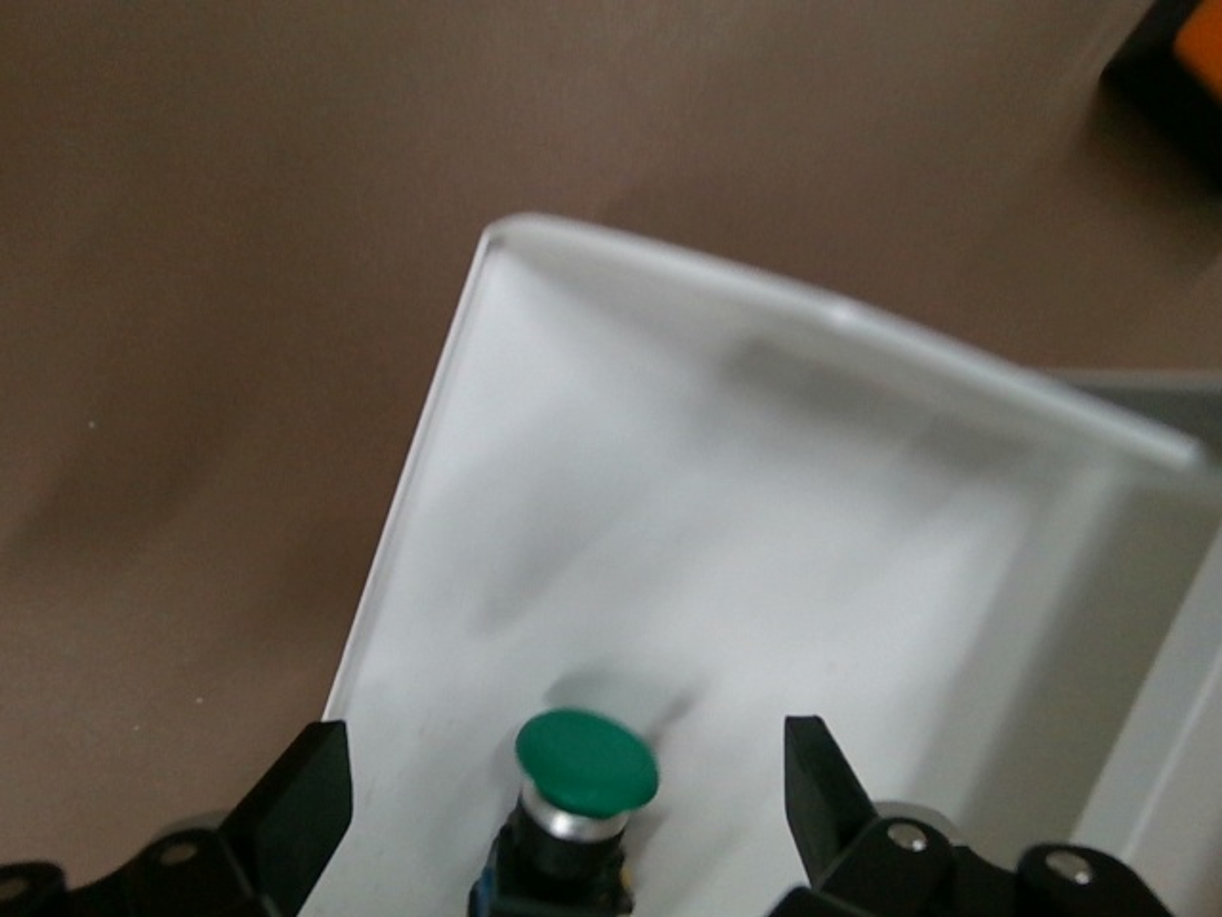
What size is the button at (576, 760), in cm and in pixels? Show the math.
True size ≈ 3.9 cm
Opposite edges: (519, 731), (652, 798)
Size in the image = √((652 - 519)² + (798 - 731)²) = 149 px
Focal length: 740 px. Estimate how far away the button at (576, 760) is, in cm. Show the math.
Depth = focal length · true size / size in the image = 740 · 3.9 / 149 = 19.4 cm
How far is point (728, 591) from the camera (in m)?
0.217
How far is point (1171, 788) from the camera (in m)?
0.185
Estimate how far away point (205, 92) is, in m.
0.246
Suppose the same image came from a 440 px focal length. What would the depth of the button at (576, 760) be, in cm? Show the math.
Depth = focal length · true size / size in the image = 440 · 3.9 / 149 = 11.5 cm
